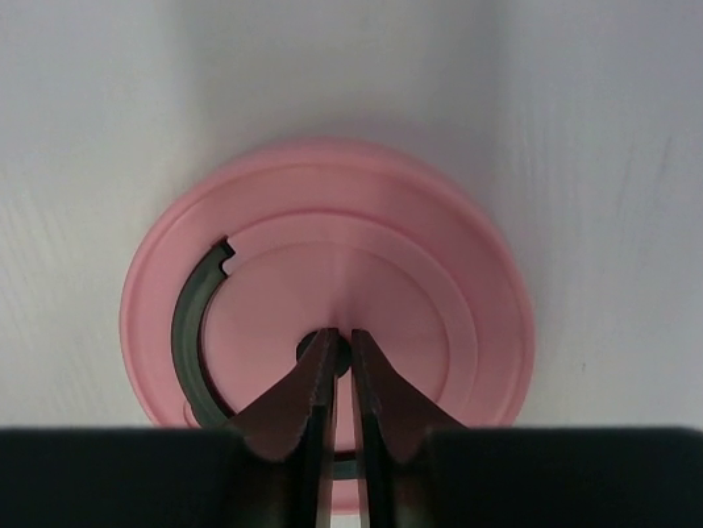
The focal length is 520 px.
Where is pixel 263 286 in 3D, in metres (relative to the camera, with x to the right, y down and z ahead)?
(-0.025, 0.006, 0.148)

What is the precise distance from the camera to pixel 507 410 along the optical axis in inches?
6.26

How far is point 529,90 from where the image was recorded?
0.137 meters

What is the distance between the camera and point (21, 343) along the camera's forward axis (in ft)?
0.576

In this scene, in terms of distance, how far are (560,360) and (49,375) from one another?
6.92 inches

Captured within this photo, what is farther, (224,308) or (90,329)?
(90,329)

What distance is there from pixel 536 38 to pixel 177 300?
121 millimetres

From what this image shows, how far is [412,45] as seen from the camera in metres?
0.135

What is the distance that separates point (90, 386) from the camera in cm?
18.1

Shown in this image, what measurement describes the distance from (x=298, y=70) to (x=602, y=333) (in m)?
0.122

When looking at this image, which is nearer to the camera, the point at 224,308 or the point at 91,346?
the point at 224,308

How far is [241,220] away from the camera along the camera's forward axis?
14.2cm

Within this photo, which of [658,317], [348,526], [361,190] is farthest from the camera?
[348,526]

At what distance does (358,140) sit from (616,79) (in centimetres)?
7.0

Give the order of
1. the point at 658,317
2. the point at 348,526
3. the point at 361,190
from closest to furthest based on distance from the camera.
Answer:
the point at 361,190, the point at 658,317, the point at 348,526

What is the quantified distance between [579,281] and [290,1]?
11.4 centimetres

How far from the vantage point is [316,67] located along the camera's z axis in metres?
0.138

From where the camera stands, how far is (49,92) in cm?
14.4

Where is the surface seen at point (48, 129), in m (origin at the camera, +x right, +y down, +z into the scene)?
(-0.088, -0.039, 0.148)

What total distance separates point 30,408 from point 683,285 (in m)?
0.226

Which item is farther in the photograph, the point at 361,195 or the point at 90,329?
the point at 90,329

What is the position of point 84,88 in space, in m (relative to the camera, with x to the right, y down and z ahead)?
(-0.075, -0.049, 0.143)

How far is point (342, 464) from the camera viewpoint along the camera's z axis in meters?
0.162
